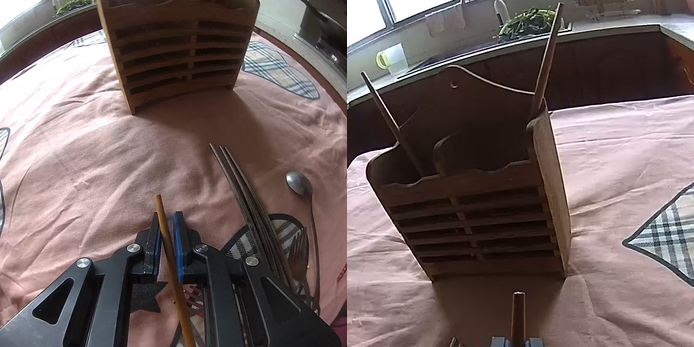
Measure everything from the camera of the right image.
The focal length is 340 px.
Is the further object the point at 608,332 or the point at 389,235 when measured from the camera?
the point at 389,235

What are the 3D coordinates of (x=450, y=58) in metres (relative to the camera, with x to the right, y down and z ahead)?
(-0.327, -0.570, 1.565)

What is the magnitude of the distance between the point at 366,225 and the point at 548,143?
0.33 m

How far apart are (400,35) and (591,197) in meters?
1.93

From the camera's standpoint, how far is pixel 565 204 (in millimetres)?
311

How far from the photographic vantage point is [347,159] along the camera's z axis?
1.48 meters

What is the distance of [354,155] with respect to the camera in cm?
152.1

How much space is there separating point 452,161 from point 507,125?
59mm

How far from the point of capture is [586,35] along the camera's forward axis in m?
1.25

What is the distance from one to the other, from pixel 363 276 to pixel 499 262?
18.2 centimetres

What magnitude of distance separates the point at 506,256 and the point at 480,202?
0.06 meters

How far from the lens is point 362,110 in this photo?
154.2cm

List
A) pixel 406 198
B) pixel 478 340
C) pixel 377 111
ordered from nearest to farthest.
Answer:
1. pixel 478 340
2. pixel 406 198
3. pixel 377 111

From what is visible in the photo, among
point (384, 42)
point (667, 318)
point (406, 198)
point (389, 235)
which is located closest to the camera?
point (667, 318)

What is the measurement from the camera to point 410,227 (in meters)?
0.29

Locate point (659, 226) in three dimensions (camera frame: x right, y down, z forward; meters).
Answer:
(0.136, 0.046, 0.311)

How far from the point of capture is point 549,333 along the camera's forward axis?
9.40 inches

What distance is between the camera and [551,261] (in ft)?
0.93

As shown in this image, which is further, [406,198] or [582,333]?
[406,198]

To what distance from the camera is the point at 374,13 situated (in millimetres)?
2005

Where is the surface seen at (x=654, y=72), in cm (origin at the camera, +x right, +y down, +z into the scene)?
(52.4, -43.1, 126.3)

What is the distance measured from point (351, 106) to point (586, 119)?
1366 mm

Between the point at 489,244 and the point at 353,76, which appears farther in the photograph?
the point at 353,76
